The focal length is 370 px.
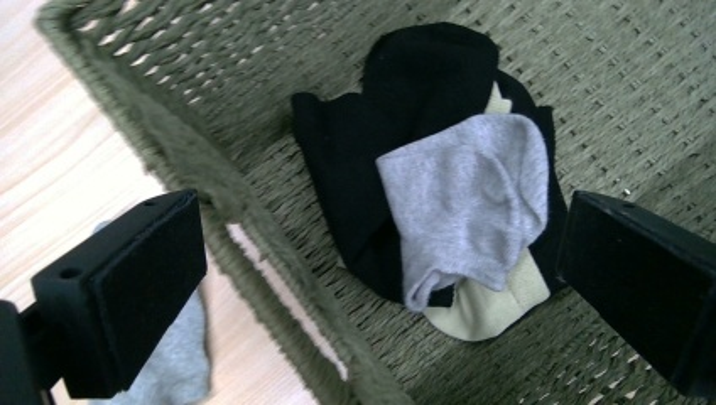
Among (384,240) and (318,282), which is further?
(318,282)

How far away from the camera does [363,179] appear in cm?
19.1

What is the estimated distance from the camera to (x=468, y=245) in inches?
7.15

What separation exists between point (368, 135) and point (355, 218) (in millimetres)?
47

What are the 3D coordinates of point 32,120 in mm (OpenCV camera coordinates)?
(-222, -56, 248)

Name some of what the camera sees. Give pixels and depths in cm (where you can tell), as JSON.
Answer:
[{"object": "grey sock", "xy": [471, 203], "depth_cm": 18.0}, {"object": "cream sock", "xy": [490, 299]}]

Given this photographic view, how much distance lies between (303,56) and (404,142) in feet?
0.314

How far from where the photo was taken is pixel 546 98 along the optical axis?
0.764ft

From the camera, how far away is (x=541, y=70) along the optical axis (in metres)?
0.234

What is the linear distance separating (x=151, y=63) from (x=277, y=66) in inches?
3.42

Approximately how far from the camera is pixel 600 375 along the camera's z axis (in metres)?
0.213

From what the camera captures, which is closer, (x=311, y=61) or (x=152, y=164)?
(x=152, y=164)

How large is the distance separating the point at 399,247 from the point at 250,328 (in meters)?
0.113

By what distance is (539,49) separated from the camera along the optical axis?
0.773 feet

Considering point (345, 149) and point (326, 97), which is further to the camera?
point (326, 97)

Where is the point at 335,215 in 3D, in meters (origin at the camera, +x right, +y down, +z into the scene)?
(-0.012, 0.006, 0.190)

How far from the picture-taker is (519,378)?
0.217 m

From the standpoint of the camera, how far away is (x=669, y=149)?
0.744ft
